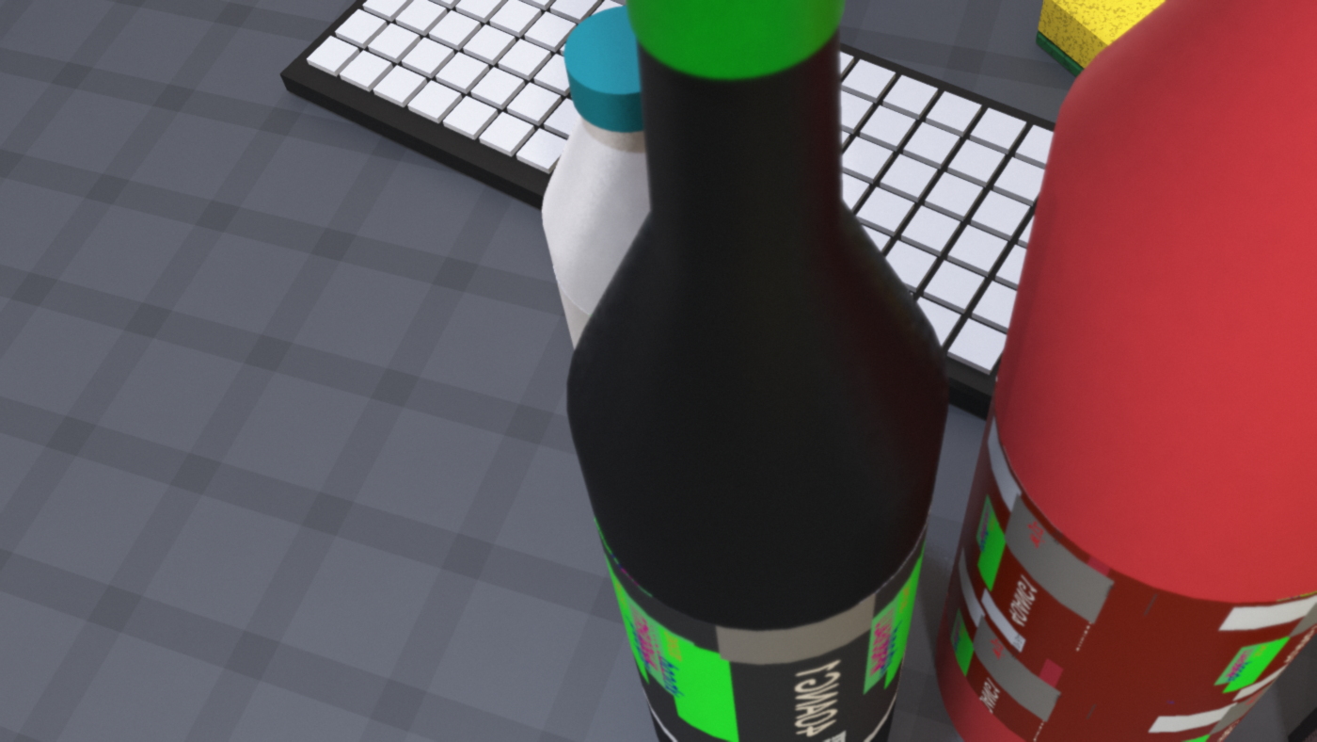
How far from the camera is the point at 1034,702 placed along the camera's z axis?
0.34 m

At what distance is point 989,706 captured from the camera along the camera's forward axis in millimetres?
370

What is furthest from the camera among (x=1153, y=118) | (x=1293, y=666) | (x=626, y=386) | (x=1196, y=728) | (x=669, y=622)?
(x=1293, y=666)

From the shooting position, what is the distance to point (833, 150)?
0.20 metres

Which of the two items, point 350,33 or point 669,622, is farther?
point 350,33

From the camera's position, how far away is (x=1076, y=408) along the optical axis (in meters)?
0.24

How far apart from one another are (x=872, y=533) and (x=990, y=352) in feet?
0.75

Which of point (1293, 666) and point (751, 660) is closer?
point (751, 660)

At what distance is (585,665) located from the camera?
1.417 feet

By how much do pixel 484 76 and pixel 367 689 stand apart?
10.25 inches

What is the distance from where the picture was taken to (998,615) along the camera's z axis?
33.0cm

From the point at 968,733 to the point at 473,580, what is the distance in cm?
16.9

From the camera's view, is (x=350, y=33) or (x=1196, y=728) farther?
(x=350, y=33)

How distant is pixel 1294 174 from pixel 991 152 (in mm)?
331

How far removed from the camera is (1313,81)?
183 millimetres

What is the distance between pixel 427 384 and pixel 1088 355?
0.31 metres

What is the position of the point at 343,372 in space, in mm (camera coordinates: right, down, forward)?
(-119, 1, 504)

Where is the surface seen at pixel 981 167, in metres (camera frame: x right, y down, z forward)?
(0.124, -0.078, 0.509)

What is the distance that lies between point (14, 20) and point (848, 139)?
1.320 feet

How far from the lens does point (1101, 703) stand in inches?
12.71

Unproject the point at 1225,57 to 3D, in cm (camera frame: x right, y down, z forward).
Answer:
(8.3, -4.6, 19.4)

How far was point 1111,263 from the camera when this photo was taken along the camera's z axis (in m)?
0.21

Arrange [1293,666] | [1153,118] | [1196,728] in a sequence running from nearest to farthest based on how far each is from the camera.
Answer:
[1153,118] → [1196,728] → [1293,666]
